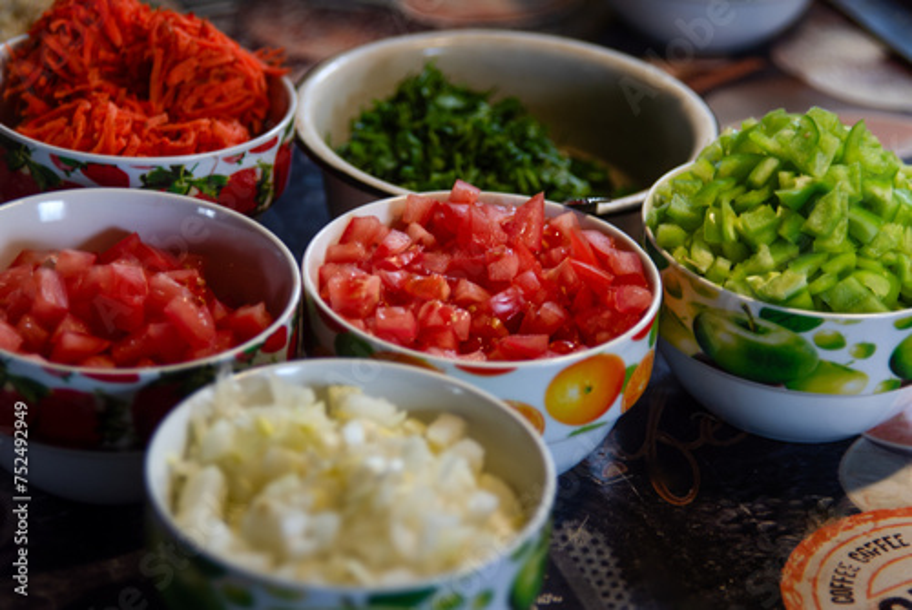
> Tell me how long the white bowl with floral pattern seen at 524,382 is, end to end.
12.5 centimeters
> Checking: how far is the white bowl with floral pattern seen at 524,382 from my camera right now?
48.2 centimeters
